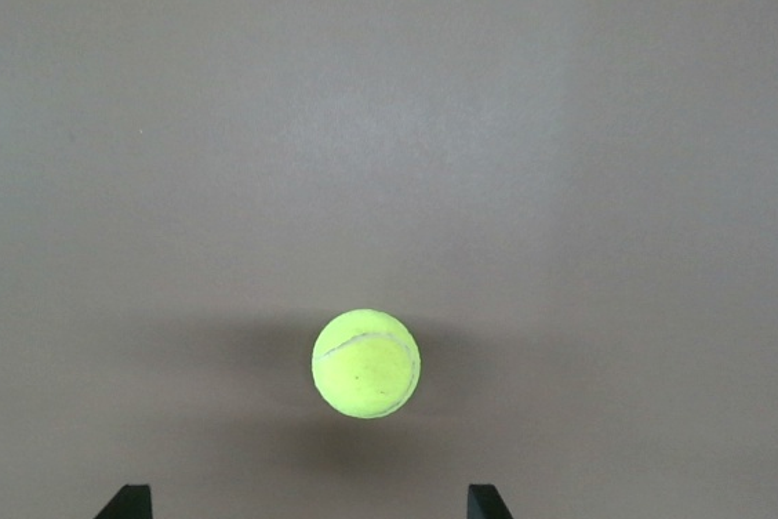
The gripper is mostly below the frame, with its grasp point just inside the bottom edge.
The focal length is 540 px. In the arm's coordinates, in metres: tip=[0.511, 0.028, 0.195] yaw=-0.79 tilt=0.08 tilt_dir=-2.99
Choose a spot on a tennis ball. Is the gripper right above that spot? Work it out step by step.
Tennis ball: at (364, 363)
Spot straight below the gripper: (339, 361)
Offset right in the image ≈ 0.015 m
Offset up in the image ≈ -0.001 m
Image right, in the arm's axes = (cos(yaw), sin(yaw)) = (cos(-0.79), sin(-0.79)) = (0.704, -0.710)
Image up, in the arm's axes = (-sin(yaw), cos(yaw)) = (0.710, 0.704)
Move = offset right × image right + offset up × image up = 0.015 × (0.704, -0.710) + (-0.001) × (0.710, 0.704) = (0.010, -0.011) m
Target = tip + move = (0.511, 0.028) + (0.010, -0.011) = (0.521, 0.017) m
Distance to move = √(0.010² + (-0.011)²) = 0.015 m
Lined up (within 0.02 m)? 0.015 < 0.02, so yes
